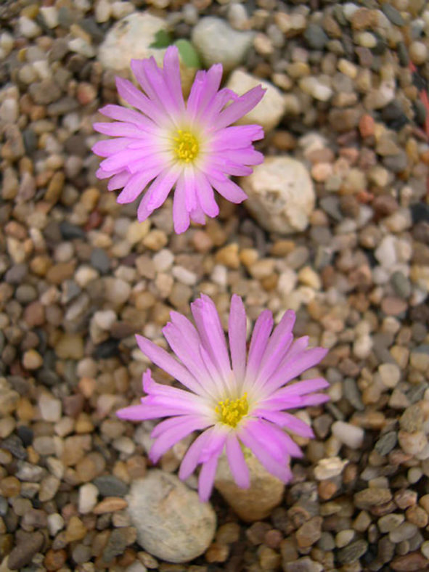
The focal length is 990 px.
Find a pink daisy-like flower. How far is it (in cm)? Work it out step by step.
Pixel: (229, 392)
Edges: (122, 418), (327, 351)
Apparent size = sqrt((327 - 122)**2 + (418 - 351)**2) = 216 px
Physical size ~ 2.7 cm
Distance from the camera = focal length * physical size / apparent size = 990 * 2.7 / 216 = 12.4 cm
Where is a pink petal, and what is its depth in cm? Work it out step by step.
Pixel: (237, 336)
Edges: (236, 294), (239, 380)
Apparent size = sqrt((239 - 236)**2 + (380 - 294)**2) = 86 px
Physical size ~ 1.1 cm
Distance from the camera = focal length * physical size / apparent size = 990 * 1.1 / 86 = 12.7 cm
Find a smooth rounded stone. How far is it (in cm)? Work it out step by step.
Pixel: (170, 517)
Edges: (137, 480), (201, 553)
Apparent size = sqrt((201 - 137)**2 + (553 - 480)**2) = 97 px
Physical size ~ 1.4 cm
Distance from the camera = focal length * physical size / apparent size = 990 * 1.4 / 97 = 14.3 cm
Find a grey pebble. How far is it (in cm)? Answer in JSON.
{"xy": [110, 485], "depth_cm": 14.6}
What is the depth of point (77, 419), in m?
0.153
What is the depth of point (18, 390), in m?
0.152
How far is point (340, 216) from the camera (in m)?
0.166
